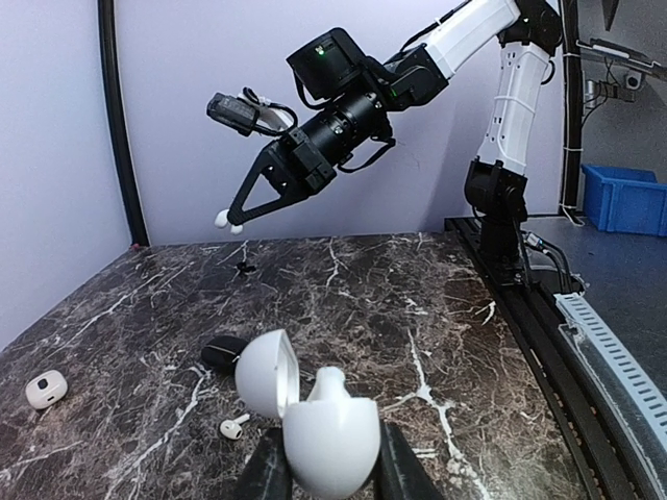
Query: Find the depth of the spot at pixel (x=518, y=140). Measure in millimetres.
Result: 428
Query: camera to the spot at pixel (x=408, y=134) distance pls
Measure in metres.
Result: 0.678
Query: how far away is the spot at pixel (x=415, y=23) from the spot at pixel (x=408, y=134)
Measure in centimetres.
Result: 23.0
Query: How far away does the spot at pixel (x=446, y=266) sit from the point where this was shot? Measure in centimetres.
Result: 52.8
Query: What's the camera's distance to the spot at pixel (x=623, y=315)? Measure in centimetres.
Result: 33.6
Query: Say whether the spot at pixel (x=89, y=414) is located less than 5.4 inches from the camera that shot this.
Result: No
